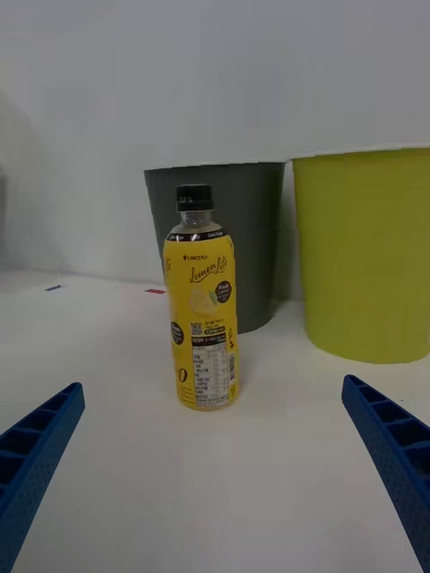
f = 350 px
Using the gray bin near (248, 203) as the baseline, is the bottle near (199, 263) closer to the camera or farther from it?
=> closer
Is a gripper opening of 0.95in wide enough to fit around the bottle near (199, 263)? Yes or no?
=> no
